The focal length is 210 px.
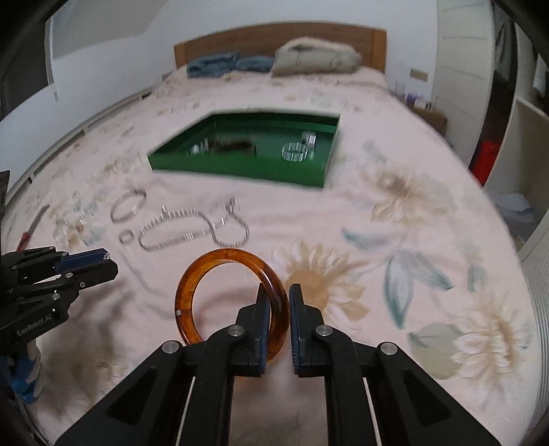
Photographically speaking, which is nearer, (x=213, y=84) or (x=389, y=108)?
(x=389, y=108)

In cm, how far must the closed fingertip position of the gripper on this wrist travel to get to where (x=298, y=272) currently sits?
4.2

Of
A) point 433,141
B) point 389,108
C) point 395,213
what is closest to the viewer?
point 395,213

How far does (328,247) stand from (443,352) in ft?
0.45

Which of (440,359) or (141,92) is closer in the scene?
(440,359)

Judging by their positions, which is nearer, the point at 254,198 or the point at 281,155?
the point at 254,198

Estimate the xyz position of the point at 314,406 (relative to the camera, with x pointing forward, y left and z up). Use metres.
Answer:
(0.101, -0.022, -0.110)

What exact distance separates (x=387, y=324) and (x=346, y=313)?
34 mm

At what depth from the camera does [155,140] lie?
1.386 feet

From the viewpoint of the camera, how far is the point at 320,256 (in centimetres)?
17.8

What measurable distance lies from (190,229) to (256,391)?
0.17m

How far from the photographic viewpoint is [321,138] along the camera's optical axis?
0.35 meters

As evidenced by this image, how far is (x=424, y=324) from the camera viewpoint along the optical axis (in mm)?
125

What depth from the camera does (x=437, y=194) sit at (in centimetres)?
22.7

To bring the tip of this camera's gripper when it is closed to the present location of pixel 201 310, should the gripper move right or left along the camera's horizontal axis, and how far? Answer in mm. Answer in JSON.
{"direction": "left", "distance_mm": 63}

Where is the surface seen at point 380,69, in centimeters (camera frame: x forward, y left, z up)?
(112.9, -78.0, 128.1)

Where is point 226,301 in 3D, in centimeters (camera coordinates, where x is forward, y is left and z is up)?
(15.8, 4.1, -5.3)

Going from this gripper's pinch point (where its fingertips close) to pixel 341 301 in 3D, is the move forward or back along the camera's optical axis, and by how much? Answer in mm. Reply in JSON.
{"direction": "forward", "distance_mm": 19}

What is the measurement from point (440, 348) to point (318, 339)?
12.4 centimetres

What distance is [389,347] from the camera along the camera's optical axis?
0.06m

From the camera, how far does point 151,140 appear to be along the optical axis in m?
0.43

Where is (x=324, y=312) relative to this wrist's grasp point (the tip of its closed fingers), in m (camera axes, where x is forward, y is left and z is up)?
(0.015, -0.032, -0.020)

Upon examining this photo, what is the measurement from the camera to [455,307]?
12.7 centimetres

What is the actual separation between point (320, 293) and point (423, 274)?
0.10 metres

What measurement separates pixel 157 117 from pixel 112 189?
515 millimetres

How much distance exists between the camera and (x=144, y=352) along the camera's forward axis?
0.419 feet

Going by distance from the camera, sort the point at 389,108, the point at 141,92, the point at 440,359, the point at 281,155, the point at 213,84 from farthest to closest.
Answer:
the point at 141,92
the point at 213,84
the point at 389,108
the point at 281,155
the point at 440,359
